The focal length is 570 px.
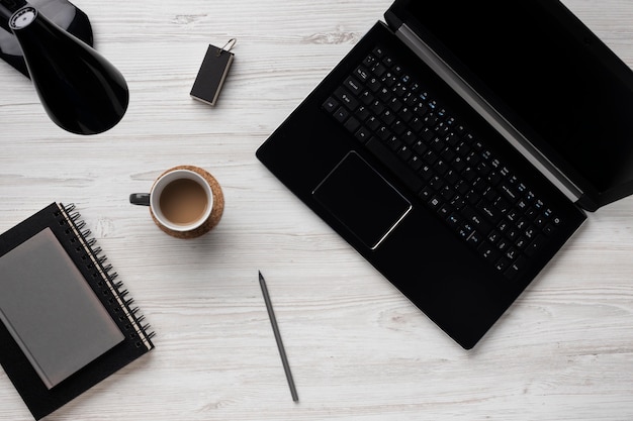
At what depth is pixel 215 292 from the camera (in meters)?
0.80

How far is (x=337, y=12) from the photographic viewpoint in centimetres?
84

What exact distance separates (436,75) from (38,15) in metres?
0.53

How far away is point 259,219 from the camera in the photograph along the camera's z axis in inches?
31.9

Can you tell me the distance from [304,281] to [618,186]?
0.44 meters

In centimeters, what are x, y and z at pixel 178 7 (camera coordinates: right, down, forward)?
(-20, -29, 82)

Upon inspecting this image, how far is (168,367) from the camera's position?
790mm

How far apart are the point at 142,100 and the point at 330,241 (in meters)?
0.34

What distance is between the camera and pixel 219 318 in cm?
80

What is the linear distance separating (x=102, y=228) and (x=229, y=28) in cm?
34

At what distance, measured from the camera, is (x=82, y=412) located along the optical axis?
782mm

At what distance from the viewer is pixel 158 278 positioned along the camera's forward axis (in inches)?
31.4

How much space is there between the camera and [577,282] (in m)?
0.83

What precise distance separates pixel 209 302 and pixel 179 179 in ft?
0.60

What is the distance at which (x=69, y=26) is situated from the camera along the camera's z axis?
2.55 ft

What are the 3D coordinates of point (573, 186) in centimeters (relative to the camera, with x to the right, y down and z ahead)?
(37, -3, 81)

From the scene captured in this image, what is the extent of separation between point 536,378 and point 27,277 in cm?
72

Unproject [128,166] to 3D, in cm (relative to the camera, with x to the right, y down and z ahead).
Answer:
(-26, -6, 80)
